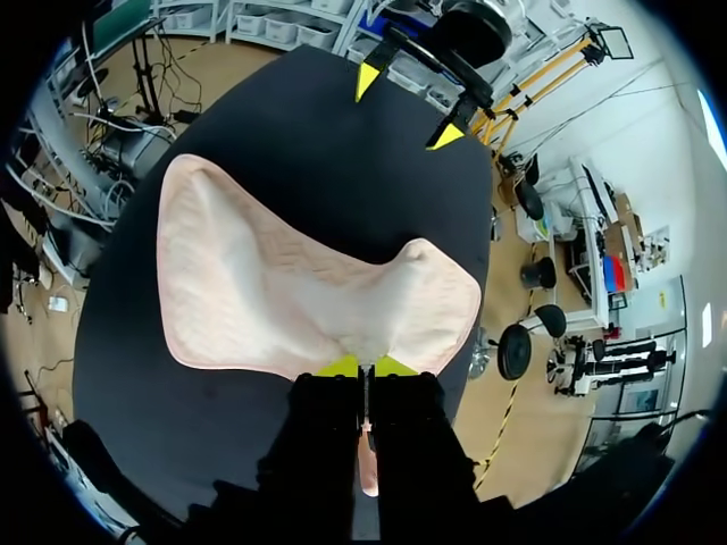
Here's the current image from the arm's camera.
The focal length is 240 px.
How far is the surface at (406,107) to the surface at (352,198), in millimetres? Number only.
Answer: 359
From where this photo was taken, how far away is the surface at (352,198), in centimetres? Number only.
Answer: 39.5
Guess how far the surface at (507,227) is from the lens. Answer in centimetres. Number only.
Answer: 187.5
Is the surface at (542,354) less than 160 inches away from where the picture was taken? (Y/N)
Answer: Y
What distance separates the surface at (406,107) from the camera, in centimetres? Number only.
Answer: 52.7
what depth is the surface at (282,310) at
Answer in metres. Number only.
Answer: 0.303
